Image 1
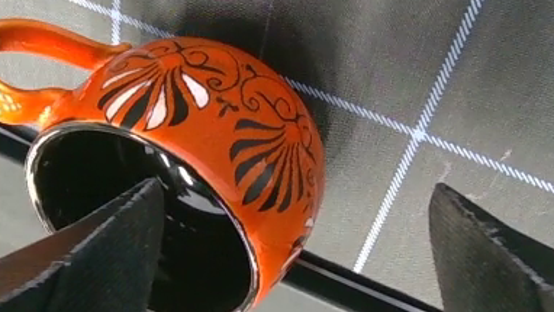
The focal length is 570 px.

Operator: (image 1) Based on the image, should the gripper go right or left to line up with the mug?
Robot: left
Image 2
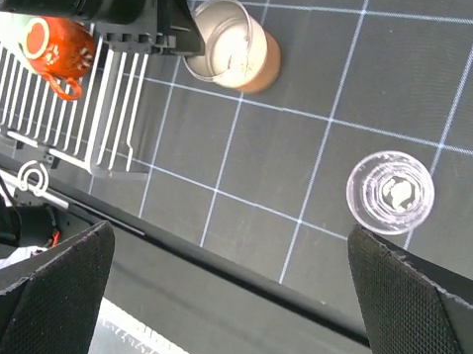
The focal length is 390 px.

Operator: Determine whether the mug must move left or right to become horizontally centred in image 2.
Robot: right
